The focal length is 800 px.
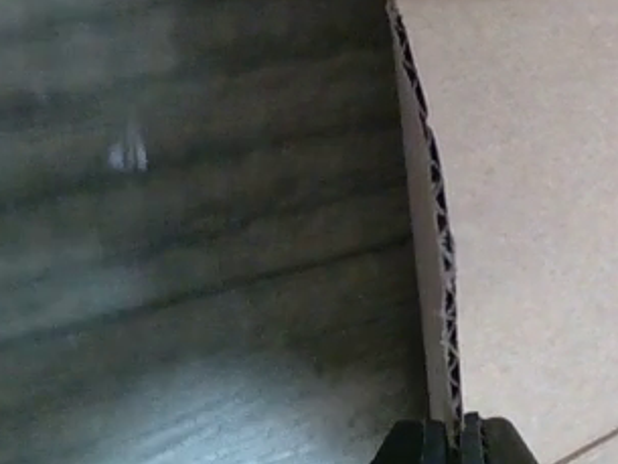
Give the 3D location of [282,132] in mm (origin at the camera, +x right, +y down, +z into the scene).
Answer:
(-4, -15, 121)

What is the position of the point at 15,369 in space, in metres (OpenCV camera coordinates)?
(-0.037, 0.018, 0.112)

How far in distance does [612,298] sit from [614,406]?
2.3 centimetres

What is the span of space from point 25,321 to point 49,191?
1.7cm

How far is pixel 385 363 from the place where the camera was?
0.136 meters

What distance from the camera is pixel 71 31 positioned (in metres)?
0.107

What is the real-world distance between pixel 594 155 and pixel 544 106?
0.016 m

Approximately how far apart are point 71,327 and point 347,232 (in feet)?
0.138

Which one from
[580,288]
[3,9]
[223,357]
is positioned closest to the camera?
[3,9]

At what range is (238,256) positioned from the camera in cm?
12.2

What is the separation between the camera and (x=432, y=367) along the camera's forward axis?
0.432 feet

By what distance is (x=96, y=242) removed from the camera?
113 mm

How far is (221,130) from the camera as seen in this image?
11.7 cm

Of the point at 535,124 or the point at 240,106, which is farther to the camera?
the point at 535,124

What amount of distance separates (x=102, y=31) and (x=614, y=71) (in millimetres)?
93

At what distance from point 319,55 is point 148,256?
0.038m

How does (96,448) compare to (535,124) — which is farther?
(535,124)

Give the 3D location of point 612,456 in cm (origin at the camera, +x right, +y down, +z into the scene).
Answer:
(6.4, 4.7, 16.2)

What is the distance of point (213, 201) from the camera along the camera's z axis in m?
0.119

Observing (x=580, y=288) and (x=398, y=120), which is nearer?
(x=398, y=120)

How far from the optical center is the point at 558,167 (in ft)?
0.469

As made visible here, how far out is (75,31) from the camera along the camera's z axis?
0.352ft

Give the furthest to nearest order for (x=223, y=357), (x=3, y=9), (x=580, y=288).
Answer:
(x=580, y=288), (x=223, y=357), (x=3, y=9)
